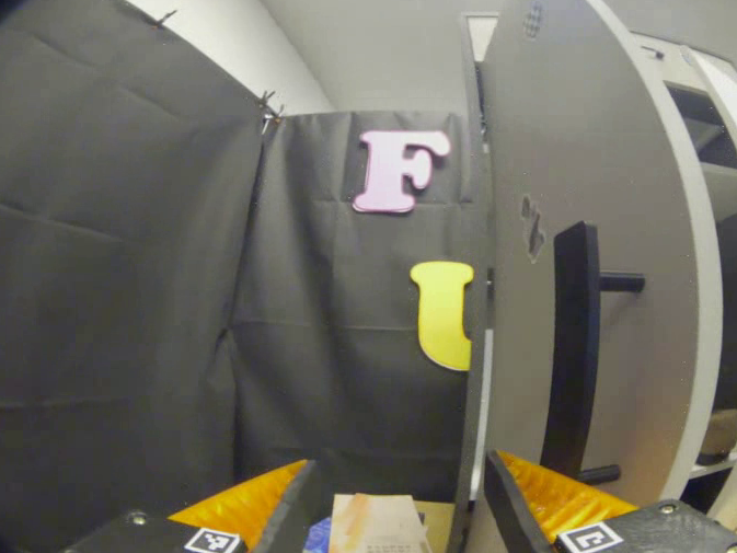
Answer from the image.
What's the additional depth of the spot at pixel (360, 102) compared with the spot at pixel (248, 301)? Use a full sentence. The spot at pixel (360, 102) is more remote from the camera than the spot at pixel (248, 301) by 69.9 in.
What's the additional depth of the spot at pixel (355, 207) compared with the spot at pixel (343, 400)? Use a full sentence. The spot at pixel (355, 207) is more remote from the camera than the spot at pixel (343, 400) by 6.8 in.
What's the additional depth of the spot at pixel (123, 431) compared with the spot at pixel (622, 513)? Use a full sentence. The spot at pixel (123, 431) is more remote from the camera than the spot at pixel (622, 513) by 19.8 in.
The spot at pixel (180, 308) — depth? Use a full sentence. The image puts the spot at pixel (180, 308) at a depth of 31.6 in.
